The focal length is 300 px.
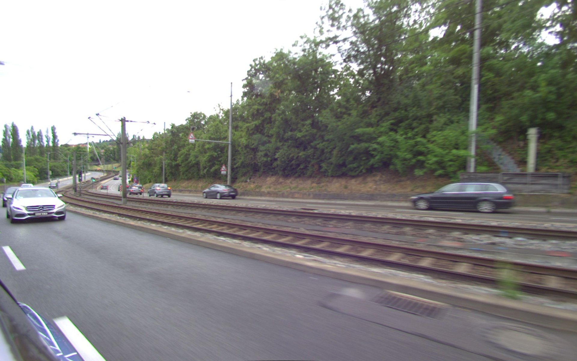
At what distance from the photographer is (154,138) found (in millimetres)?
69146

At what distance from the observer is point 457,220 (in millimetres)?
10056

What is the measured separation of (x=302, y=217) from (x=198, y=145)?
105 ft

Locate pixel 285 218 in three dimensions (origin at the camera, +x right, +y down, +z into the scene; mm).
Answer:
(71, 1492, 11826)

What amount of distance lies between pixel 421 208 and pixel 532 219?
5291mm

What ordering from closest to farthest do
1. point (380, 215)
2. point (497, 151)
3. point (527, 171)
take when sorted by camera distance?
1. point (380, 215)
2. point (527, 171)
3. point (497, 151)

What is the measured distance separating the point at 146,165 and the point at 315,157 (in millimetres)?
55663

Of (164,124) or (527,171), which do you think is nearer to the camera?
(527,171)

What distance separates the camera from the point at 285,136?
2693cm

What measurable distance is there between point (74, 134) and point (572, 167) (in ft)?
99.0

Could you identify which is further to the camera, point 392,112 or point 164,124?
point 164,124

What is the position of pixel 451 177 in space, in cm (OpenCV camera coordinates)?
(1024, -13, 1833)

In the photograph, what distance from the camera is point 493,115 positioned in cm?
1920

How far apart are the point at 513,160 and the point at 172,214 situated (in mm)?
18602

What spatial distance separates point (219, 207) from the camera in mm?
18377

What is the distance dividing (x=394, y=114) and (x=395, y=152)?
2.80 meters

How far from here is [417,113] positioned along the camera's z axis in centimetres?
1968

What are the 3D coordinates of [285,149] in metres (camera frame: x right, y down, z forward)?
(0.15, -2.68, 27.12)

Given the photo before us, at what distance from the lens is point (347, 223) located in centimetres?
1003

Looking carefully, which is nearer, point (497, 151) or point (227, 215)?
point (227, 215)

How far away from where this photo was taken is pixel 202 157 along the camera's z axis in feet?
132

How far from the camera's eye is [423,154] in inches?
765

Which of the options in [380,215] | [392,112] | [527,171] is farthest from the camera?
[392,112]
